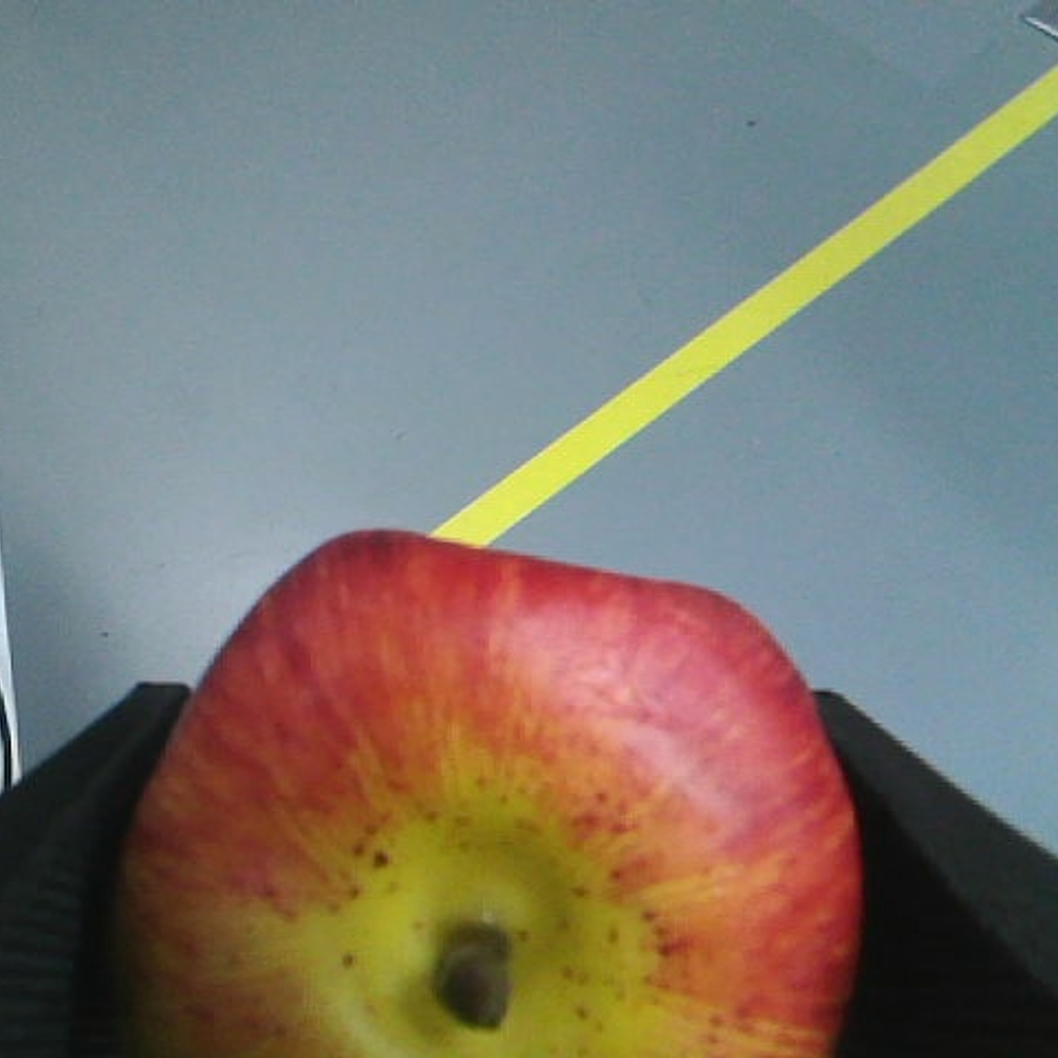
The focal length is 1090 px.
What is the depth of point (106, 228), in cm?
151.5
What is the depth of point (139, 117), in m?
1.611
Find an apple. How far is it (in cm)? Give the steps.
Location: (479, 803)
Opposite edges: (144, 794), (847, 794)
Apparent size = 847 - 144 = 703 px
True size ~ 6.0 cm
Distance from the camera = focal length * true size / apparent size = 1090 * 6.0 / 703 = 9.3 cm
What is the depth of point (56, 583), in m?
1.271
